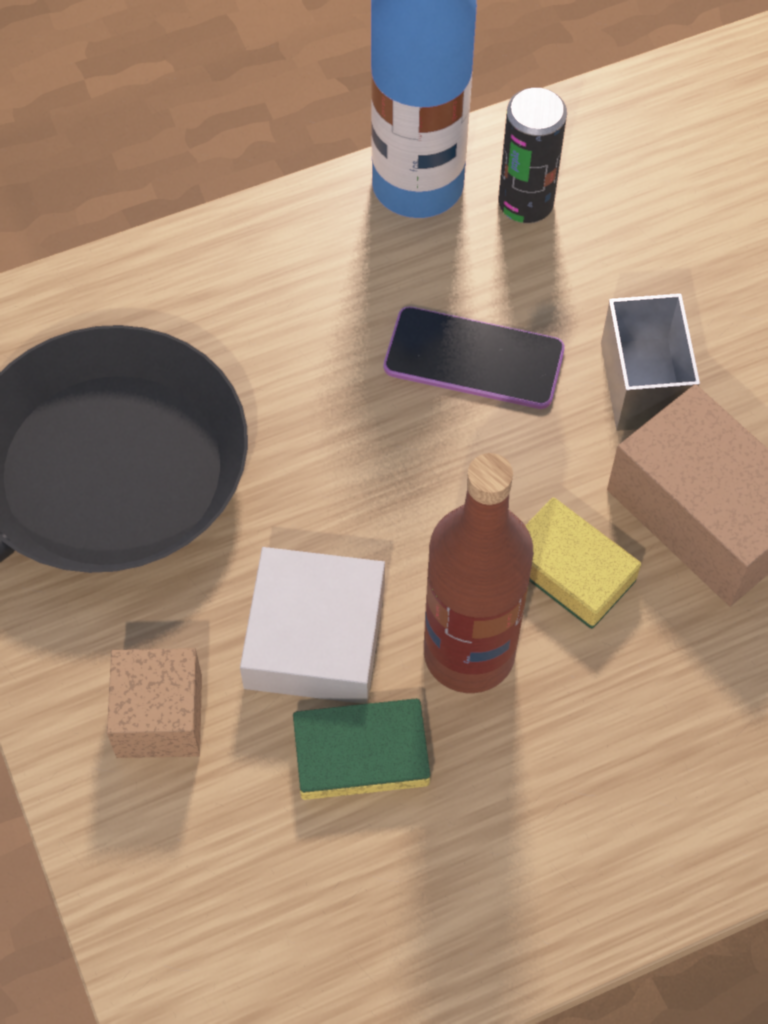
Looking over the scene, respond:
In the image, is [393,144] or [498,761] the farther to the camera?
[393,144]

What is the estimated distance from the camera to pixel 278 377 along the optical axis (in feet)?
5.075

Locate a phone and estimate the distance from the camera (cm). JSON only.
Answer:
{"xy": [474, 357], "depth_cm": 154.7}

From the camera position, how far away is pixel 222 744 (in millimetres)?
1387

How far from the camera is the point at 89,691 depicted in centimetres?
140.8

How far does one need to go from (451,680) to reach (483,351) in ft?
1.054

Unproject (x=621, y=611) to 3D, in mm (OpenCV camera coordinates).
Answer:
(197, 82, 1442)

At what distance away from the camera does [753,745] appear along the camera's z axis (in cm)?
138.8

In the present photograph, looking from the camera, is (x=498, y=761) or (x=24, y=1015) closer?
(x=498, y=761)

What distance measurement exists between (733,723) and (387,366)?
433 millimetres

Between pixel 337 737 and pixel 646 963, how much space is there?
0.953 feet

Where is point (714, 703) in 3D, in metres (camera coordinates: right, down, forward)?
(0.267, 0.155, 1.405)

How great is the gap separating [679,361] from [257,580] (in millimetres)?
424

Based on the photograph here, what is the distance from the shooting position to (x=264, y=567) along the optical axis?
55.47 inches

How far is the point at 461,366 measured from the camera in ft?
5.062

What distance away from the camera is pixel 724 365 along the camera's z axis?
155.4 centimetres

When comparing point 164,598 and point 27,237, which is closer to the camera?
point 164,598

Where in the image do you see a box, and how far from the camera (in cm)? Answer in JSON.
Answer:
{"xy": [155, 703], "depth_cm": 134.1}

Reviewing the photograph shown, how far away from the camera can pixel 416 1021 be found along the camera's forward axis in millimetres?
1287
